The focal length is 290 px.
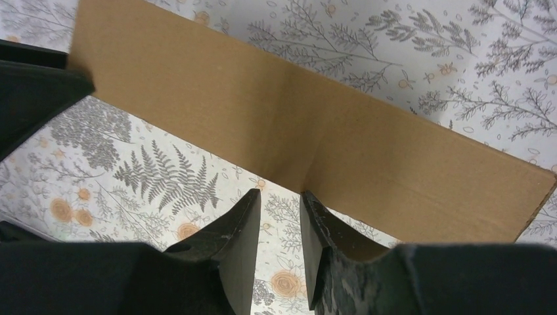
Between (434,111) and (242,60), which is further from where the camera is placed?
(434,111)

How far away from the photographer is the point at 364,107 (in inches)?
5.36

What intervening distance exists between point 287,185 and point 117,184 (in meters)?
0.34

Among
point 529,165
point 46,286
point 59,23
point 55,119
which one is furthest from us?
point 55,119

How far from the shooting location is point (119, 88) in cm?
15.8

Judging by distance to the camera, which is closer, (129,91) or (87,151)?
(129,91)

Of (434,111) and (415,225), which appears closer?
(415,225)

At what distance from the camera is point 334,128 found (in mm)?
141

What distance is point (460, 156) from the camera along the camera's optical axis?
13.3 cm

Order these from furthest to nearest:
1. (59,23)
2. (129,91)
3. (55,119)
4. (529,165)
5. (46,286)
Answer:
(55,119), (59,23), (129,91), (529,165), (46,286)

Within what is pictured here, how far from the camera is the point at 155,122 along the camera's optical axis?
0.16 metres

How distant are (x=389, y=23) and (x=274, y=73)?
207 millimetres

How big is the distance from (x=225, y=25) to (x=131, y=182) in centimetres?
24.6

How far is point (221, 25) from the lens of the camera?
0.32 m

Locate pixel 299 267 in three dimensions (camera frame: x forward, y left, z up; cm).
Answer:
(37.4, -2.4, -14.1)

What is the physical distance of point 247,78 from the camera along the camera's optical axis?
14.3 centimetres

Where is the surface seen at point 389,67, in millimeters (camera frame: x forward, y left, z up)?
(295, -113, 98)

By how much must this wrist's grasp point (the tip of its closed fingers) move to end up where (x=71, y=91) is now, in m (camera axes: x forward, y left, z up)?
(0.004, 0.113, 0.056)

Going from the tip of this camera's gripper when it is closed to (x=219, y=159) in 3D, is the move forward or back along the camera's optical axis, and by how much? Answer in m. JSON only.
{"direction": "forward", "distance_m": 0.209}

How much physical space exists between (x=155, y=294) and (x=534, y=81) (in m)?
0.36

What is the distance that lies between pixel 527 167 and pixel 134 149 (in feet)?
1.31

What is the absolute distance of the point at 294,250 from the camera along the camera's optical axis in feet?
1.21

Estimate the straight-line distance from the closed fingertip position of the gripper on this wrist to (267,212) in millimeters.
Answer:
220

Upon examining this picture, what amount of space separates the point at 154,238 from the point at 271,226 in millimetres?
179

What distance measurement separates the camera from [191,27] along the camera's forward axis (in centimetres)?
14.4

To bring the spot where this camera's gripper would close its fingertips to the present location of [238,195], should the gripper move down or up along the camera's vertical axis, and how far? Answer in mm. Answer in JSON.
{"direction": "down", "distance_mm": 27}

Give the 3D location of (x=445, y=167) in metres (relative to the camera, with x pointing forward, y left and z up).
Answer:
(0.135, -0.079, -0.003)
